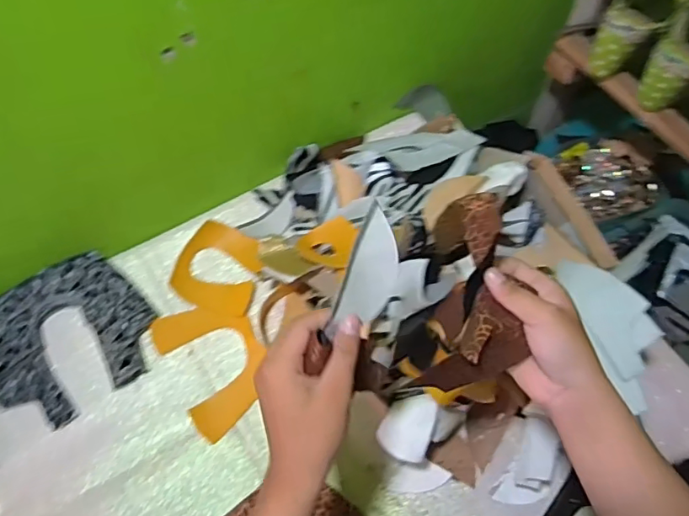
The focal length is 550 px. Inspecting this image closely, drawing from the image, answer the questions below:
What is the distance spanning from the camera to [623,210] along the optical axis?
89.1cm

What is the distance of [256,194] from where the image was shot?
81.7 cm

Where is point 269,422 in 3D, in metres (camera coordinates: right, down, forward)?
(-0.051, 0.112, 0.372)

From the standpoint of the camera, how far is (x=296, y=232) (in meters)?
0.781

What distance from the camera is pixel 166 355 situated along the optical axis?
702mm

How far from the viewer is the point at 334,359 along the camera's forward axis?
37.6 cm

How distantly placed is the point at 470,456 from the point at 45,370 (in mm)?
526

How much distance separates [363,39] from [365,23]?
2.2 centimetres

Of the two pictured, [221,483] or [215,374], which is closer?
[221,483]

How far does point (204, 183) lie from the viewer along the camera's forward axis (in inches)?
32.27

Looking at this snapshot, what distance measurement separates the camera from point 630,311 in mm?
548

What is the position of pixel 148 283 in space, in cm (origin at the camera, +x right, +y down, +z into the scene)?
(-26.3, 3.4, 75.0)

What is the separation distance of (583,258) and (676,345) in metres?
0.279

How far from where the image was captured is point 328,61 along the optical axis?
782 mm

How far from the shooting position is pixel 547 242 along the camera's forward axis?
70.1 cm

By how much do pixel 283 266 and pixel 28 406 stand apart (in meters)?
0.346

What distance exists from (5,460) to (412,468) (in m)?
0.469

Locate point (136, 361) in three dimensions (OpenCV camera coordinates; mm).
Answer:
(-253, 127, 677)

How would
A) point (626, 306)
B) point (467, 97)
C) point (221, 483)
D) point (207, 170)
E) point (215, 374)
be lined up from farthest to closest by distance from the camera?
1. point (467, 97)
2. point (207, 170)
3. point (215, 374)
4. point (221, 483)
5. point (626, 306)

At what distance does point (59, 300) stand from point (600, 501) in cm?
65.3

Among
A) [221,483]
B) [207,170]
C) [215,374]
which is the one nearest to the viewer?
[221,483]

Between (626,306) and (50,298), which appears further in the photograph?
(50,298)

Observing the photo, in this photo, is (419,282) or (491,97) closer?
(419,282)
